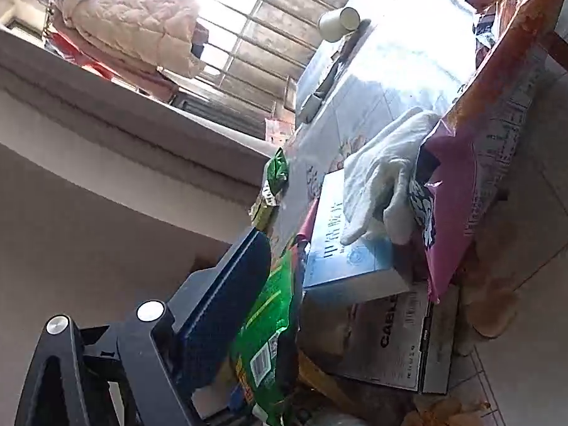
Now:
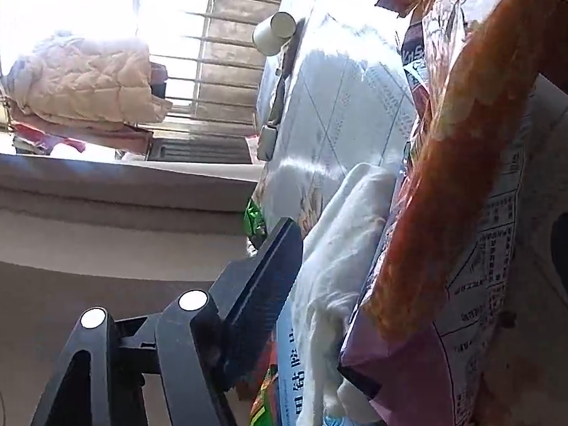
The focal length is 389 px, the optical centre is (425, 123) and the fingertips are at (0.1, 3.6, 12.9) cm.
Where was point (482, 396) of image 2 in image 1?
[472, 259]
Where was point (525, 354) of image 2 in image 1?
[510, 220]
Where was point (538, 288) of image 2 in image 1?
[528, 176]
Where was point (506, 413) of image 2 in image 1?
[486, 273]
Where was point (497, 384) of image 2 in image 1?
[484, 248]
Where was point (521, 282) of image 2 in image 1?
[515, 173]
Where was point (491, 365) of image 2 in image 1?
[484, 232]
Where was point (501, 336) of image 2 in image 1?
[496, 207]
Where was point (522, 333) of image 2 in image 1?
[510, 206]
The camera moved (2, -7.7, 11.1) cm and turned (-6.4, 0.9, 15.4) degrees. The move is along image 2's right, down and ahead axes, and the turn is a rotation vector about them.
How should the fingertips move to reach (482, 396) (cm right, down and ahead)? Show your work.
Same point in image 1: (472, 259)
Lens distortion: too large to triangulate
Depth by eye ≈ 15.1 cm
Right of the camera ≈ 2.8 cm
Down from the camera ≈ 13.1 cm
Offset = (right, down, depth) − fingertips = (2.8, 13.1, 15.1) − (0.1, 3.6, 12.9) = (2.7, 9.5, 2.2) cm
Is that point where the fingertips would close? no
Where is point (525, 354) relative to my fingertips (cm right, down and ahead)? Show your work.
Same point in image 1: (510, 220)
Lens distortion: too large to triangulate
Depth by eye ≈ 13.5 cm
Right of the camera ≈ 4.1 cm
Down from the camera ≈ 9.5 cm
Offset = (right, down, depth) − fingertips = (4.1, 9.5, 13.5) − (0.1, 3.6, 12.9) = (4.0, 5.9, 0.6) cm
Is that point where the fingertips would close? no
